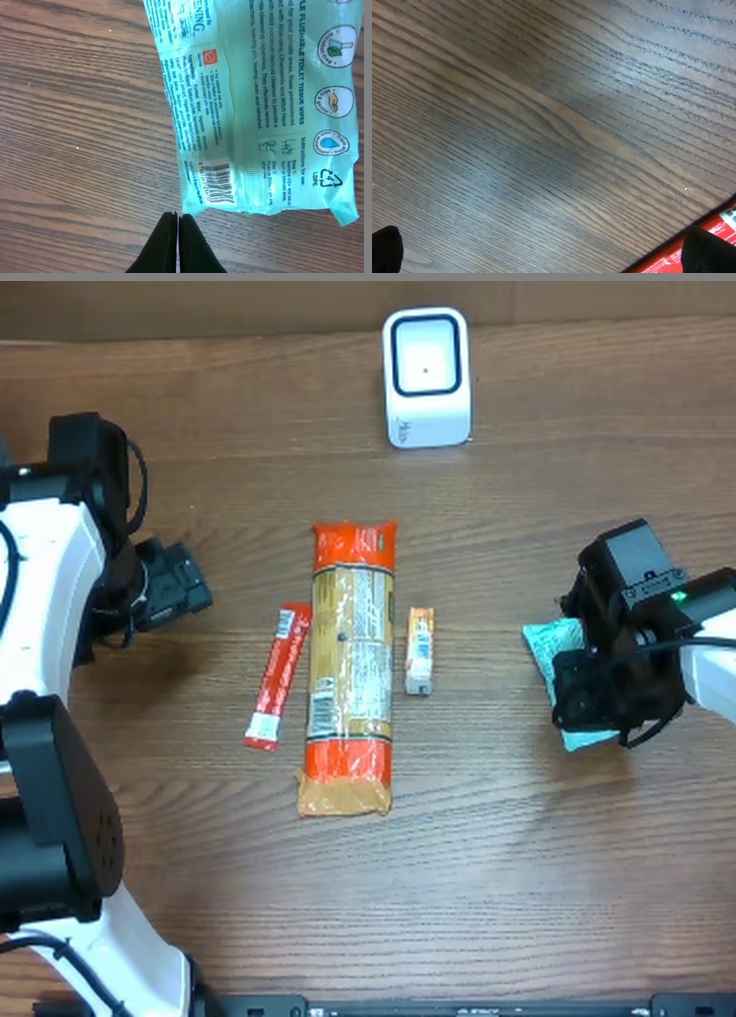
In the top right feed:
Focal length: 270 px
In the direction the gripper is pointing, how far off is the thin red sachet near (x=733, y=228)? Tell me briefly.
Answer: Close to 6.0cm.
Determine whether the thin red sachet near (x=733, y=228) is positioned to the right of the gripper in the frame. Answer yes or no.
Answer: Yes
